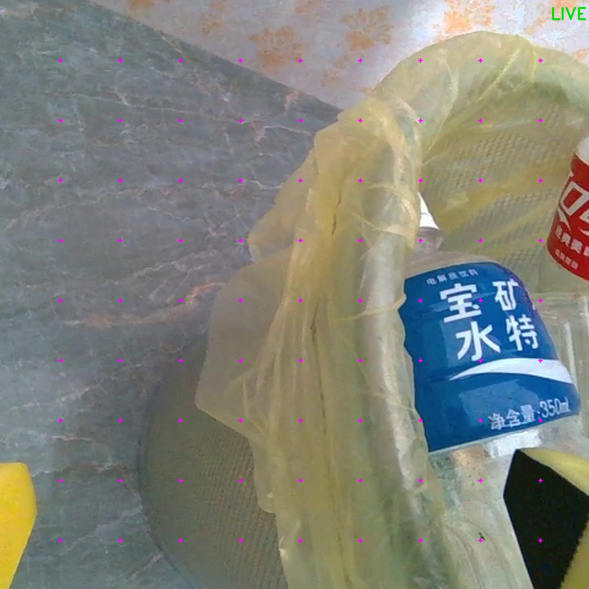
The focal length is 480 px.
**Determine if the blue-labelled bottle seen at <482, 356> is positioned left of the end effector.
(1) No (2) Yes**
(1)

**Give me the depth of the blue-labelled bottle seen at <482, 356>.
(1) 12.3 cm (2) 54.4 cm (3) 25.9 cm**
(1)

